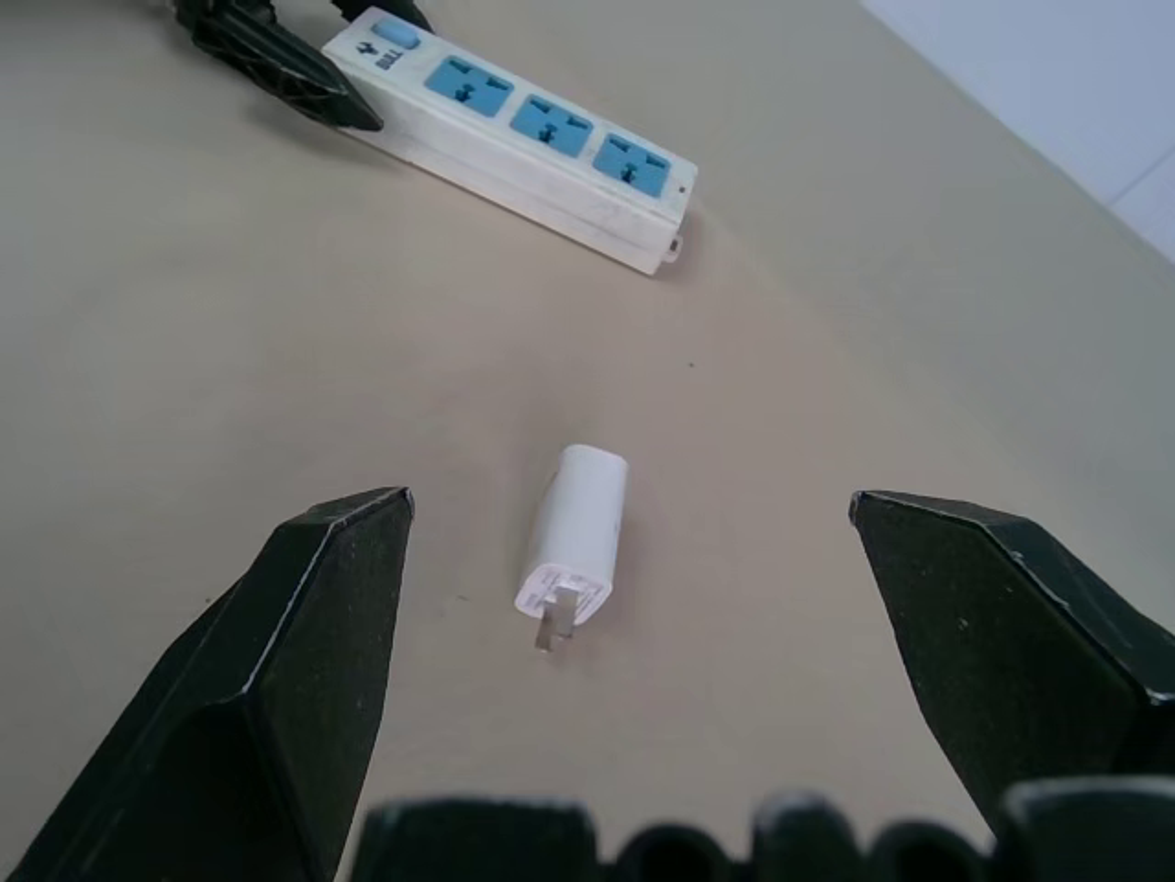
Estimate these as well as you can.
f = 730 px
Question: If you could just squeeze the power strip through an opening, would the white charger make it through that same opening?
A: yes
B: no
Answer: A

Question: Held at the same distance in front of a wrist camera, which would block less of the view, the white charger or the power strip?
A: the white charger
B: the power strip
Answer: A

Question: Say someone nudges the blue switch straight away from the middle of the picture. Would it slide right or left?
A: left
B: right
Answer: A

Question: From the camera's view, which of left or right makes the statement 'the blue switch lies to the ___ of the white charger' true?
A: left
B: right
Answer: A

